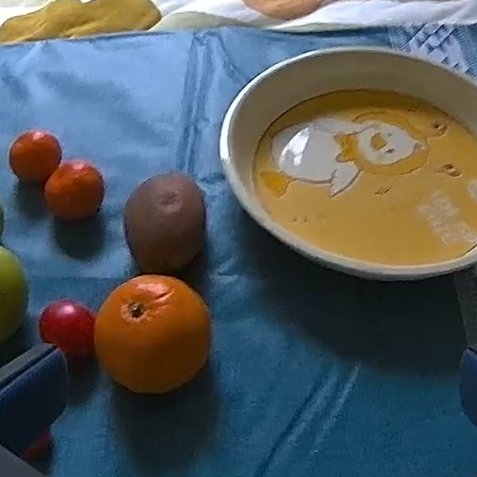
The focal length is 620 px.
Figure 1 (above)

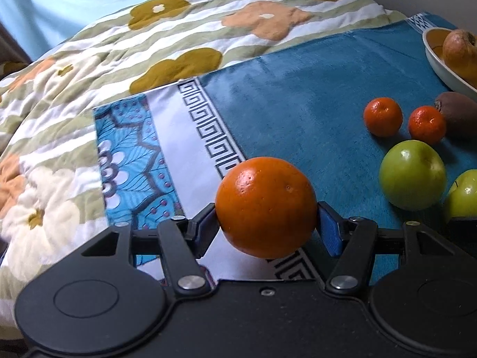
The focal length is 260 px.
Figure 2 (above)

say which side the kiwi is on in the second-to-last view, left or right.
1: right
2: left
2
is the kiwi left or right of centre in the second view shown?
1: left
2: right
2
